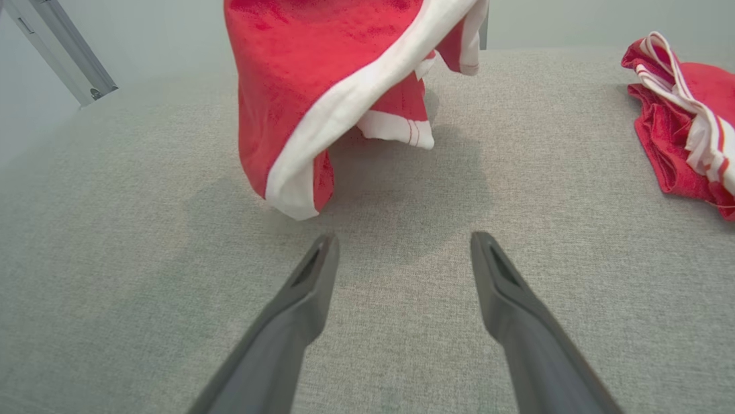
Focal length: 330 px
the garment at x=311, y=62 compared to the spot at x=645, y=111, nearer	The garment at x=311, y=62.
